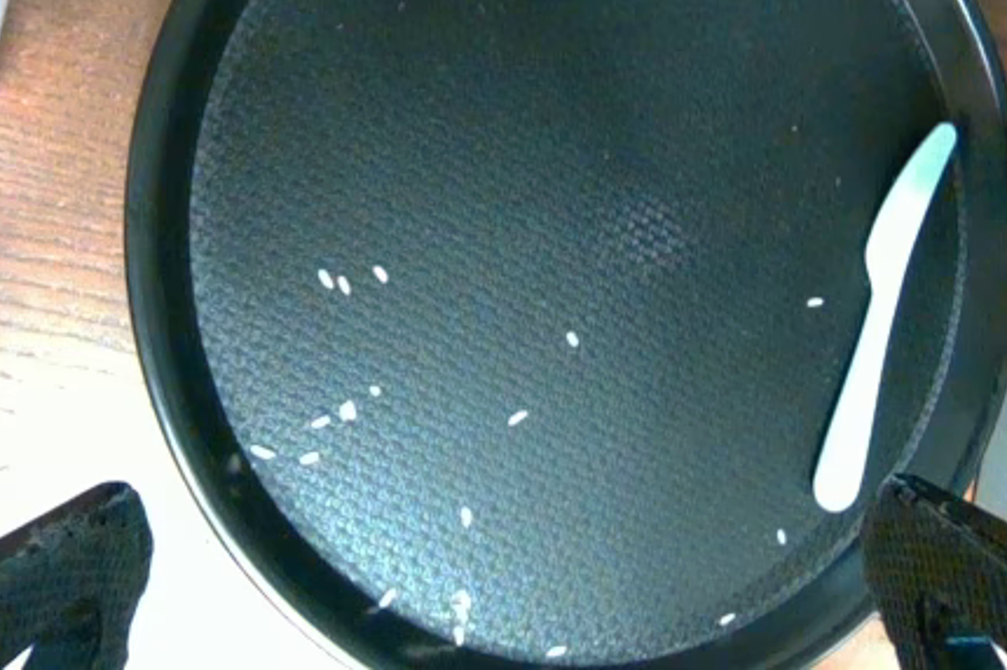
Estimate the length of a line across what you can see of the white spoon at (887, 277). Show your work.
Real span ≈ 16.5 cm
Endpoints: (823, 507), (926, 139)
Span in pixels = √((926 - 823)² + (507 - 139)²) = 382 px
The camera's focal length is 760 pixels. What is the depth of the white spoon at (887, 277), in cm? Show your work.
Depth = focal length × real span / span in pixels = 760 × 16.5 / 382 = 32.8 cm
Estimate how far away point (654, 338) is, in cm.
29.3
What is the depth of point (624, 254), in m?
0.289
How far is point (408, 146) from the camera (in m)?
0.260
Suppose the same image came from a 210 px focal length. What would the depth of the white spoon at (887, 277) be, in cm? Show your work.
Depth = focal length × real span / span in pixels = 210 × 16.5 / 382 = 9.1 cm
